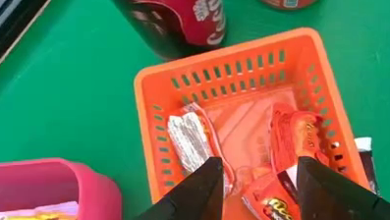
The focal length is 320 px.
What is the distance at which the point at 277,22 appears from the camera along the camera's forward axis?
0.813 ft

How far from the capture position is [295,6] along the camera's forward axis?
0.775 ft

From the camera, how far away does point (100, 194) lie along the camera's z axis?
0.663ft

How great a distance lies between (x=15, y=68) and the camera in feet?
0.949

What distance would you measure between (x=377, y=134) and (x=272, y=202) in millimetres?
91

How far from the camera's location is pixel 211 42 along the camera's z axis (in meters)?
0.231

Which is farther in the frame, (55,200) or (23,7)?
(23,7)

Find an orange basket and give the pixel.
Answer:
(241, 70)

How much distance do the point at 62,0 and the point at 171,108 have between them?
16.1 centimetres

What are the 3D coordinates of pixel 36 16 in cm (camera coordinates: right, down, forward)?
(-14.1, -8.4, 29.8)

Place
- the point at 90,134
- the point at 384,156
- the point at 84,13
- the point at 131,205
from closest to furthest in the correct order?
the point at 384,156, the point at 131,205, the point at 90,134, the point at 84,13

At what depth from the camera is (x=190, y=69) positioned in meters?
0.198

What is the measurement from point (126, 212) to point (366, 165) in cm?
17.2

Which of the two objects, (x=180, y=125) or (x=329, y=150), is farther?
(x=180, y=125)

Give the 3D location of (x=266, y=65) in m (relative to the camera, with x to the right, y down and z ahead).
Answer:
(0.047, -0.029, 0.204)

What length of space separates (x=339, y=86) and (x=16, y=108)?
0.860ft

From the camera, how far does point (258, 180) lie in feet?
0.686

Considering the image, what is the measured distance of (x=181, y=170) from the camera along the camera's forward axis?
212mm
